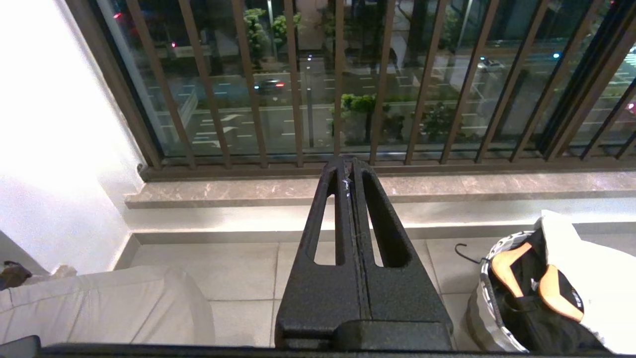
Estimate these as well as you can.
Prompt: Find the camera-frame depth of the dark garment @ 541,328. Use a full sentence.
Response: From the viewpoint of this photo, the dark garment @ 541,328 is 73.0cm away.

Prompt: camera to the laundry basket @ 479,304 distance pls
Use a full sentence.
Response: Looking through the camera, the laundry basket @ 479,304 is about 86.3cm away.

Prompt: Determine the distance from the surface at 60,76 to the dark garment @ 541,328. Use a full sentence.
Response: The estimated distance from the dark garment @ 541,328 to the surface at 60,76 is 134.2cm.

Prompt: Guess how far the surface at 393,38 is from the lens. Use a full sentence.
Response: The camera's distance to the surface at 393,38 comes out to 86.5cm.

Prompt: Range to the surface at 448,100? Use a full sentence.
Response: The surface at 448,100 lies at roughly 100.8cm from the camera.

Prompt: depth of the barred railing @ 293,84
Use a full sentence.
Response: In this image, the depth of the barred railing @ 293,84 is roughly 93.9cm.

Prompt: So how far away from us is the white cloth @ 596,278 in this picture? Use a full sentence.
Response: The photo places the white cloth @ 596,278 at a depth of 79.0cm.

